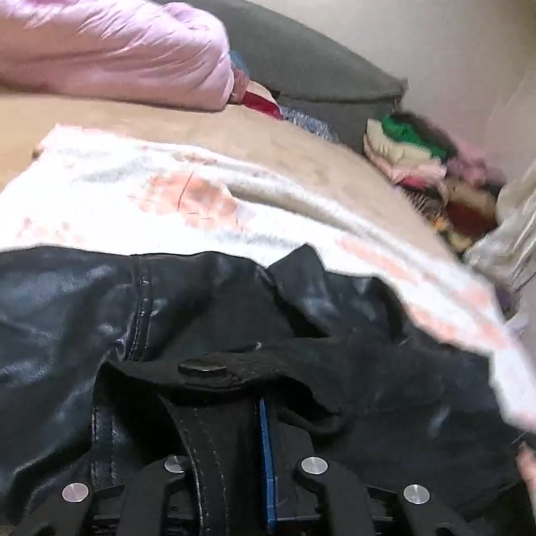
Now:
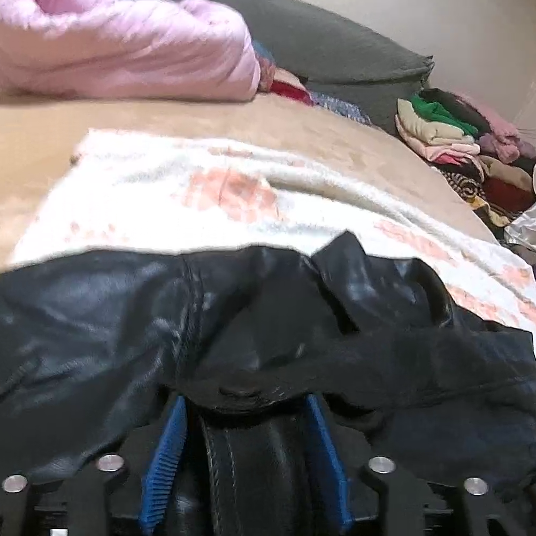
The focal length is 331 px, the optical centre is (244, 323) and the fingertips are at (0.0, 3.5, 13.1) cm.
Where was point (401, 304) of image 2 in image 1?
[359, 321]
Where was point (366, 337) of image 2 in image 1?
[325, 342]
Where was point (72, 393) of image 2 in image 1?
[11, 399]
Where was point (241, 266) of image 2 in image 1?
[195, 272]
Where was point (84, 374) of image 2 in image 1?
[23, 379]
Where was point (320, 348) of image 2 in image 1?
[280, 344]
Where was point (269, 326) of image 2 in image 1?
[224, 336]
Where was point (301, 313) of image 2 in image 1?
[257, 325]
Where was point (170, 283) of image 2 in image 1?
[119, 286]
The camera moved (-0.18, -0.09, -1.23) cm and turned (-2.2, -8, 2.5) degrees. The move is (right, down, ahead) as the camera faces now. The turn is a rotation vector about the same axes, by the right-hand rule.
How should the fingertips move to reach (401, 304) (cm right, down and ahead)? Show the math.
Same point in image 1: (359, 321)
Lens distortion: too large to triangulate
Estimated depth: about 31.3 cm
Right of the camera: about 16.2 cm
Down from the camera: about -1.9 cm
Offset = (right, down, depth) - fingertips = (16.2, -1.9, 31.3) - (0.0, 3.5, 13.1) = (16.2, -5.4, 18.2) cm
Would the fingertips close on that exact spot? no
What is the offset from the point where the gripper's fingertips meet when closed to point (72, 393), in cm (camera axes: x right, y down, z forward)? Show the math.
Same point in image 1: (11, 399)
Lens distortion: too large to triangulate
Estimated depth: about 15.0 cm
Right of the camera: about -8.8 cm
Down from the camera: about 3.6 cm
Offset = (right, down, depth) - fingertips = (-8.8, 3.6, 15.0) - (0.0, 3.5, 13.1) = (-8.8, 0.1, 1.9) cm
Would the fingertips close on that exact spot? no
